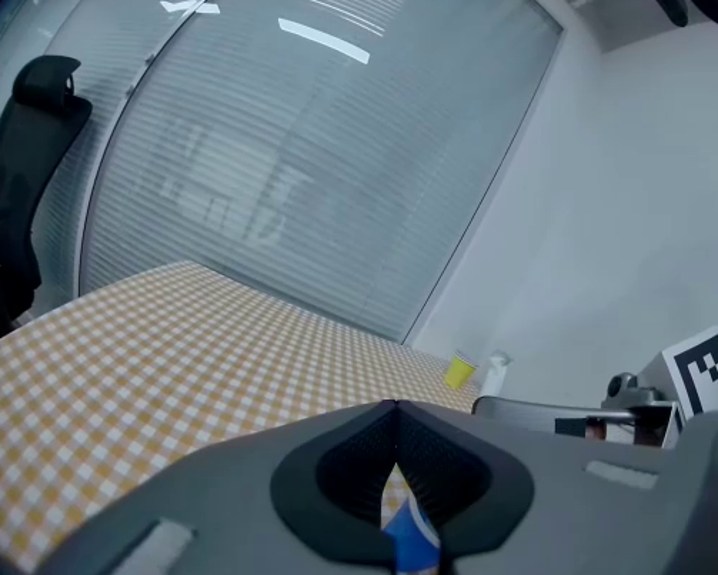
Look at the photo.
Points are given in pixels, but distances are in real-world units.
Going straight from the spot at pixel (263,320) to the spot at pixel (367,400) covers 0.231 meters.
Of the spot at pixel (219,441) and the spot at pixel (456,321), the shallower in depth is the spot at pixel (219,441).
Of the spot at pixel (246,344) and the spot at pixel (267,254), nearest the camera position is the spot at pixel (246,344).
As the crow flies, the spot at pixel (267,254) to the spot at pixel (219,441) is 0.441 meters.
In camera coordinates, the spot at pixel (263,320) has a depth of 0.381 meters.
The spot at pixel (378,310) is at a depth of 0.593 meters.
